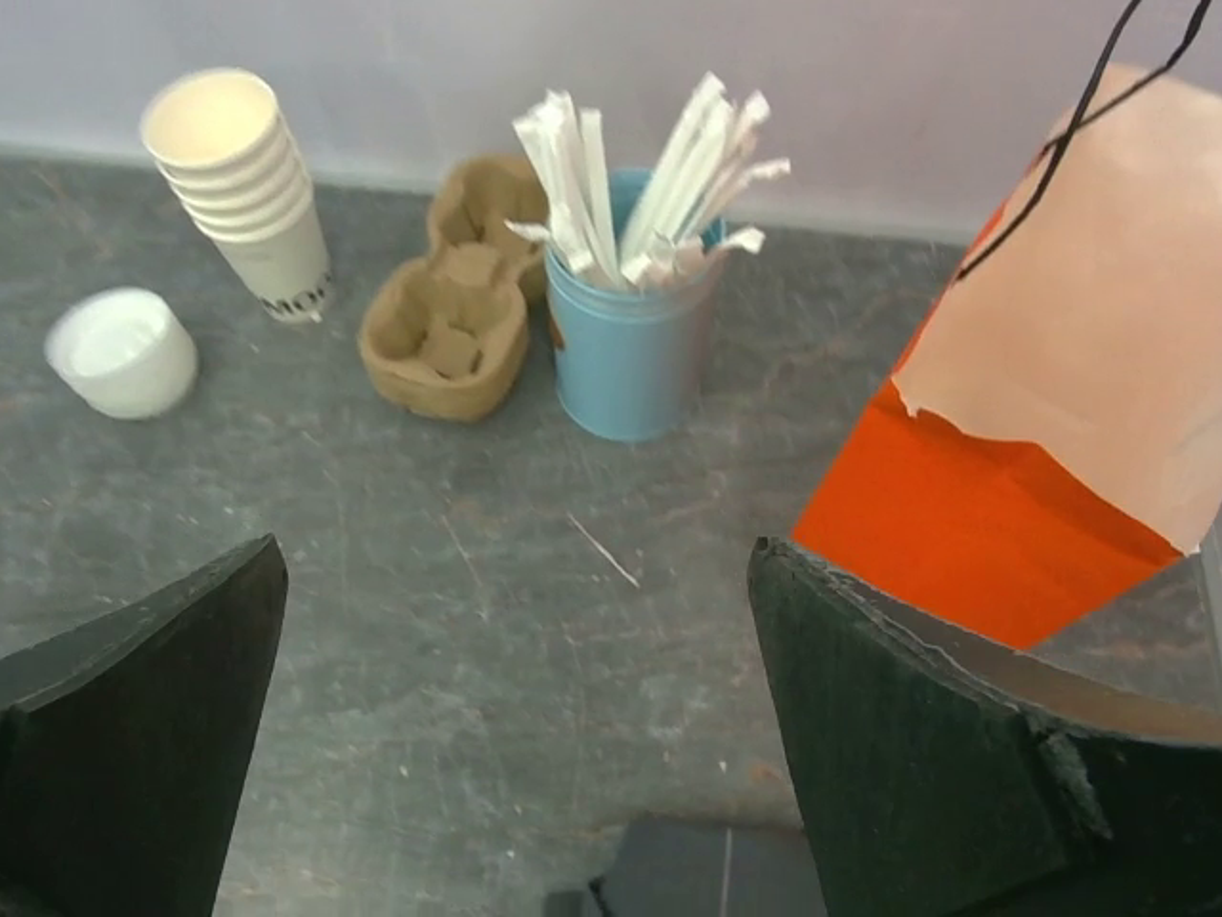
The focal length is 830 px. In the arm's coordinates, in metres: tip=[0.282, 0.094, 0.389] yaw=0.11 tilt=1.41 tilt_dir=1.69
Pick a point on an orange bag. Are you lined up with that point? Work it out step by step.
Orange bag: at (1024, 486)
Going straight down, the gripper lands at: (575, 818)
Error right in the image ~ 0.171 m
Error up in the image ~ 0.081 m
Image right, in the arm's axes = (cos(yaw), sin(yaw)) = (cos(0.11), sin(0.11)) = (0.994, 0.110)
Image up, in the arm's axes = (-sin(yaw), cos(yaw)) = (-0.110, 0.994)
Move = error right * image right + error up * image up = 0.171 * (0.994, 0.110) + 0.081 * (-0.110, 0.994) = (0.161, 0.099) m
Target = tip + move = (0.282, 0.094) + (0.161, 0.099) = (0.443, 0.193) m
Length of the move = sqrt(0.161**2 + 0.099**2) = 0.189 m
Lined up (within 0.02 m)? 0.189 >= 0.02, so no
